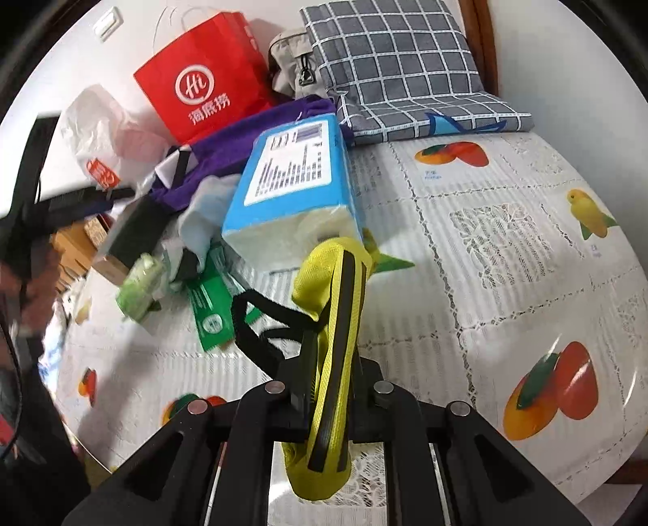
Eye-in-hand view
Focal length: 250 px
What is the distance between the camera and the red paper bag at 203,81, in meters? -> That's 0.315 m.
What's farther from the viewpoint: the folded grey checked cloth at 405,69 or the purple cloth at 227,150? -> The purple cloth.
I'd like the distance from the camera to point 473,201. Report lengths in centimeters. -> It's 18.1 cm away.
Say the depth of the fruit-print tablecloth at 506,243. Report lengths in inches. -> The camera is 6.0 in from the fruit-print tablecloth at 506,243.
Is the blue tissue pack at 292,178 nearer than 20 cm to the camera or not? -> Yes
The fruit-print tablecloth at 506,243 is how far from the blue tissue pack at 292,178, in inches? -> I get 6.5 in.
